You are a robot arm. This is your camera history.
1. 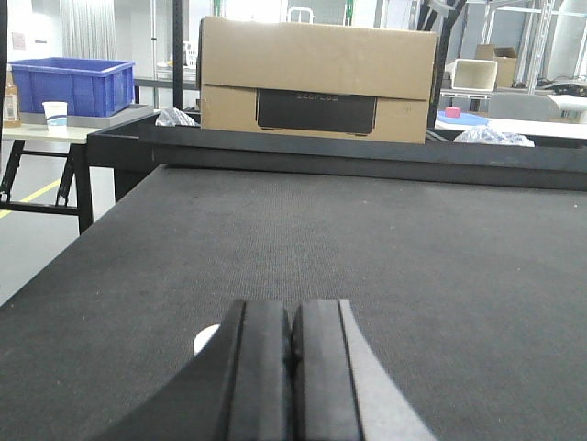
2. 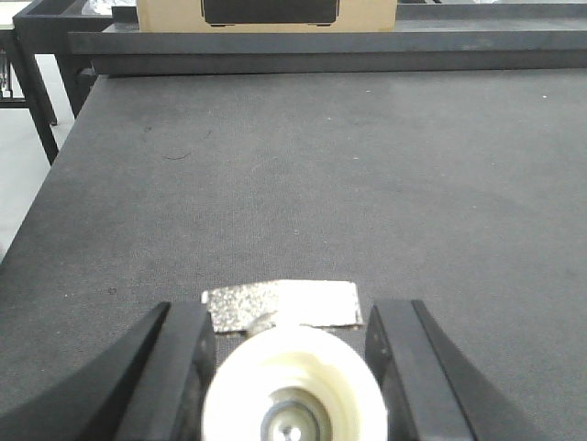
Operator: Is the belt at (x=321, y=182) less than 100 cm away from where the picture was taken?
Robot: Yep
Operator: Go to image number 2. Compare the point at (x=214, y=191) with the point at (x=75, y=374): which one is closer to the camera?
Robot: The point at (x=75, y=374)
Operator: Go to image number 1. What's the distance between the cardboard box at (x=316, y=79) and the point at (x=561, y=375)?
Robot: 67.9 cm
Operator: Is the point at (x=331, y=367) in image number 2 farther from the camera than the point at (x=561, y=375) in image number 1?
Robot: Nope
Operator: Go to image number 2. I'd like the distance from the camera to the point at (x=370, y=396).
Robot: 8.8 cm
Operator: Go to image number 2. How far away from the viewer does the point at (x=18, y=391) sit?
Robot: 36.0 cm
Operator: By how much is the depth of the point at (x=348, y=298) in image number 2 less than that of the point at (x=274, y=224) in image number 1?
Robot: 50.5 cm
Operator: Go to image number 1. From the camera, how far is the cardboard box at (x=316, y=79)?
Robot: 89.9 cm
